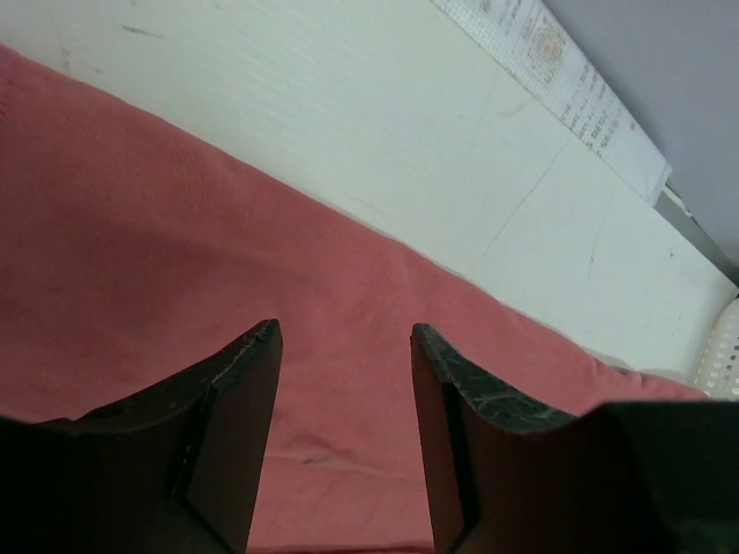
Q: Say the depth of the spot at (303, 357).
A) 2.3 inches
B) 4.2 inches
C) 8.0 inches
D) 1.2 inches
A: C
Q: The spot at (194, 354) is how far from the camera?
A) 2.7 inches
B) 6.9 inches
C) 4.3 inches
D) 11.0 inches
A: B
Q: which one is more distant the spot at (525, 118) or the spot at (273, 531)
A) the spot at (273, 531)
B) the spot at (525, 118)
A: B
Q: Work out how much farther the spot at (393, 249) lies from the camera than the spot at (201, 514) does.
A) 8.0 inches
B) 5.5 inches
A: B
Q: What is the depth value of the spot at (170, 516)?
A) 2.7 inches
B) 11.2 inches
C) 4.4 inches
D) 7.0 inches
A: A
